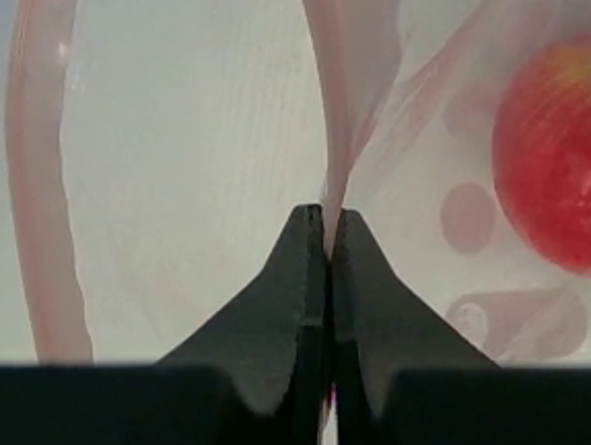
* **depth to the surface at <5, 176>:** 40.3cm
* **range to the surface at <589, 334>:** 32.2cm
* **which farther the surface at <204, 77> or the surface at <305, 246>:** The surface at <204, 77>
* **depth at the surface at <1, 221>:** 41.4cm
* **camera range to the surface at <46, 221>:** 40.4cm
